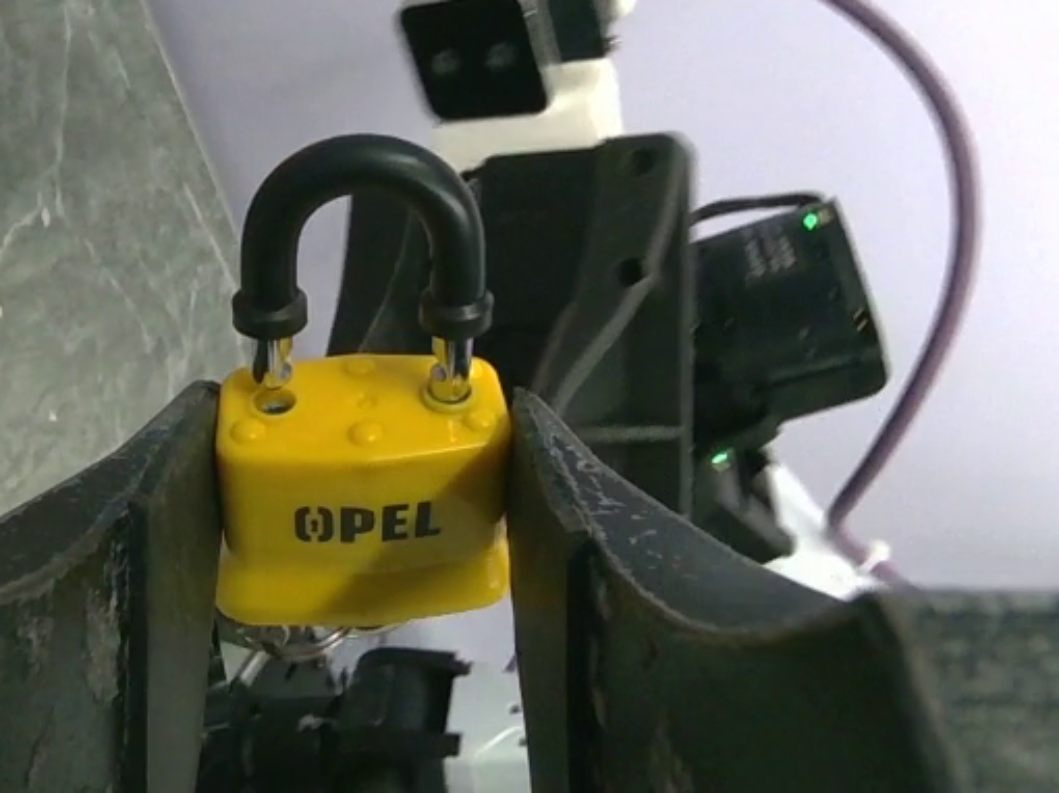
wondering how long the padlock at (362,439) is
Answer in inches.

It comes to about 3 inches.

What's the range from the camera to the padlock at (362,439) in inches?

Somewhere near 5 inches.

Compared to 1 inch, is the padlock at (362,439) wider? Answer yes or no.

Yes

